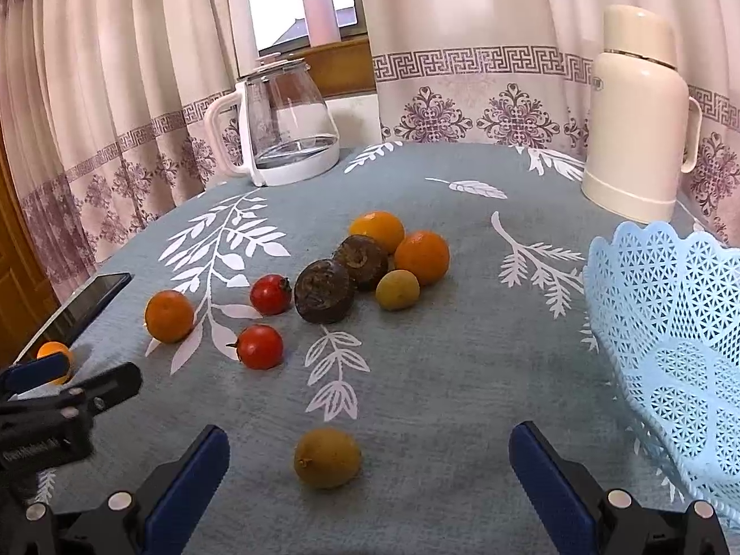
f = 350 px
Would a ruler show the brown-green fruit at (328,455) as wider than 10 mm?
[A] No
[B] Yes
B
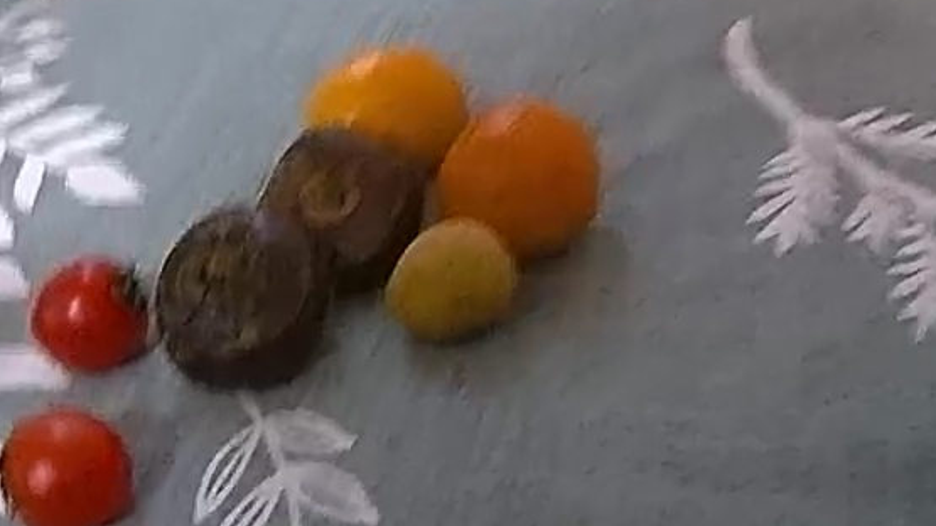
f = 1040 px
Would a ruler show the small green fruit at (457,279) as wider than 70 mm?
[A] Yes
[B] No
B
